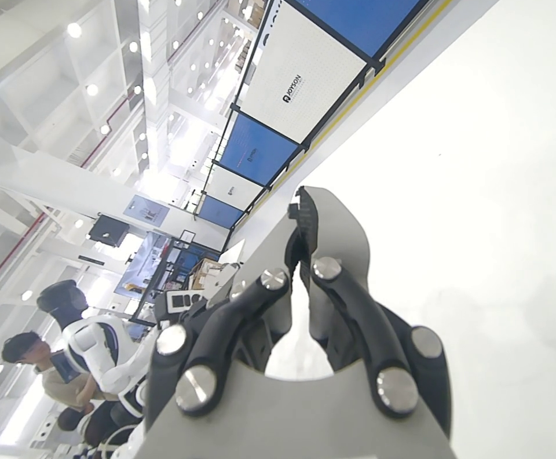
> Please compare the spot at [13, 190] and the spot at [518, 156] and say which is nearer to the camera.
The spot at [518, 156].
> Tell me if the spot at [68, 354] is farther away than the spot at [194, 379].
Yep.
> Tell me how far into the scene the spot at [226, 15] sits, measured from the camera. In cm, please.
687 cm.
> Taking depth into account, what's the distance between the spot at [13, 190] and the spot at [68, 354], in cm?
502 cm.
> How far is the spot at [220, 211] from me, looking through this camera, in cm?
513 cm.
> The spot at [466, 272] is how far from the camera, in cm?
22 cm.
